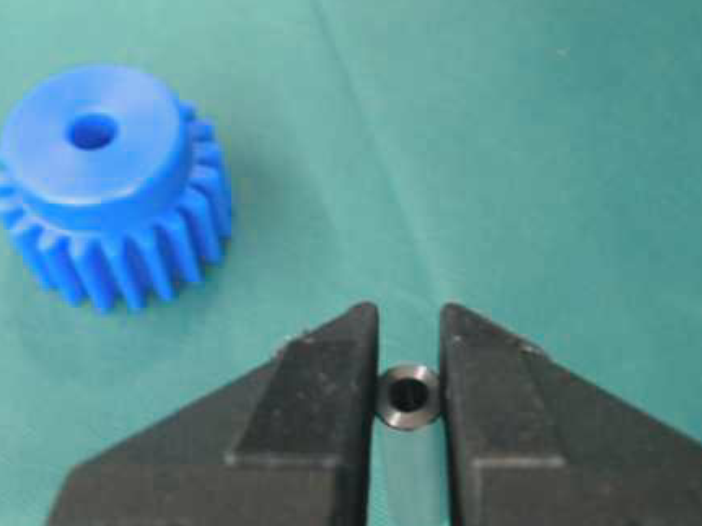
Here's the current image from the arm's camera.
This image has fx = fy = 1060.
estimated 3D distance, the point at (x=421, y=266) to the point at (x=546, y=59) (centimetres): 9.5
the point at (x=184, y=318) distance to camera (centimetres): 31.0
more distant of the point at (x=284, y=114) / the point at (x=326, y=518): point at (x=284, y=114)
